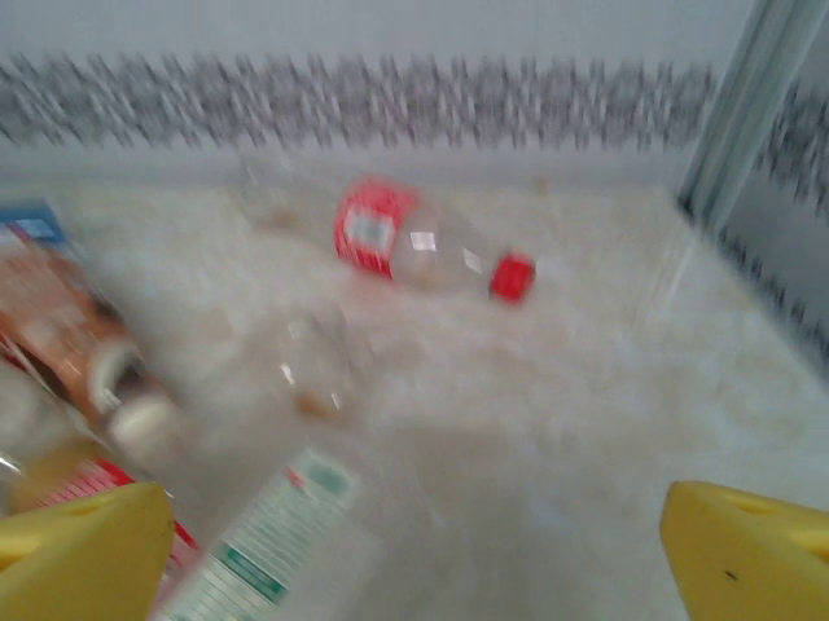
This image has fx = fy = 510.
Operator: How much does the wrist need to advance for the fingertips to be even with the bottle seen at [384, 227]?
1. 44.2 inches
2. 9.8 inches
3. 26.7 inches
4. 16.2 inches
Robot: 2.
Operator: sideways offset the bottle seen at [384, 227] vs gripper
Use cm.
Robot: 1.9 centimetres left
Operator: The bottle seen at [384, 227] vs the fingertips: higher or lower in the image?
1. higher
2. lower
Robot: 1.
